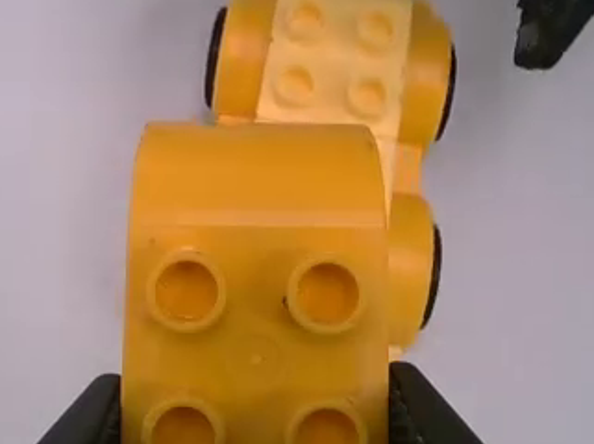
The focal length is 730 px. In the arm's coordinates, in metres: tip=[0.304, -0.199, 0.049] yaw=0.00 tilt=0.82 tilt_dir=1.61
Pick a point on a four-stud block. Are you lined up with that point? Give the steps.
Four-stud block: pixel (256, 345)
Going straight down, the gripper lands at: (256, 409)
Error right in the image ~ 0.000 m
Error up in the image ~ 0.006 m
Image right, in the arm's axes = (cos(yaw), sin(yaw)) = (cos(0.00), sin(0.00)) = (1.000, 0.000)
Image up, in the arm's axes = (-sin(yaw), cos(yaw)) = (0.000, 1.000)
Move = error right * image right + error up * image up = 0.000 * (1.000, 0.000) + 0.006 * (0.000, 1.000) = (0.000, 0.006) m
New position = tip + move = (0.304, -0.199) + (0.000, 0.006) = (0.304, -0.193) m
Distance to move = sqrt(0.000**2 + 0.006**2) = 0.006 m
Lined up (within 0.02 m)? 0.006 < 0.02, so yes
